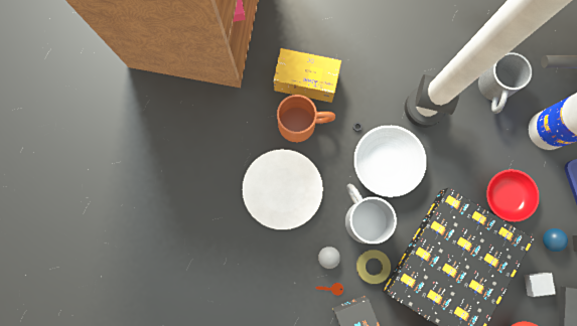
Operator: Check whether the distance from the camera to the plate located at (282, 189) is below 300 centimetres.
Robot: Yep
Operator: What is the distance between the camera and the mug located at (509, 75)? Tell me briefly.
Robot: Maybe 119.7 centimetres.
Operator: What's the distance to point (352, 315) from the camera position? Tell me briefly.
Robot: Estimated at 107.1 centimetres.
